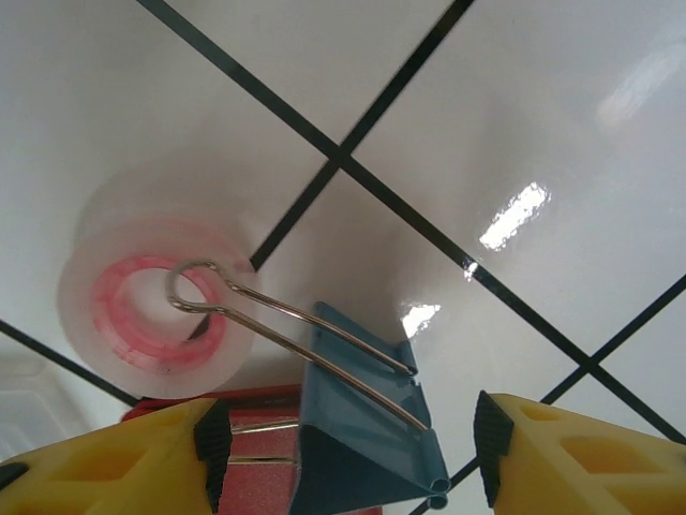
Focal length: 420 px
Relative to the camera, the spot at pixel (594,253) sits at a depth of 12 centimeters.
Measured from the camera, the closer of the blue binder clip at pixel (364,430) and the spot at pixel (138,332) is the blue binder clip at pixel (364,430).
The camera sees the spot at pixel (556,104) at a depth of 10 centimeters.
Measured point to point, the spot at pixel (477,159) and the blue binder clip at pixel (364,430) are 7 centimeters apart.
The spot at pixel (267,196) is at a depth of 11 centimeters.
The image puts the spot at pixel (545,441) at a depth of 7 centimeters.
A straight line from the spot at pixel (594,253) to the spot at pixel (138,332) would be 13 centimeters long.
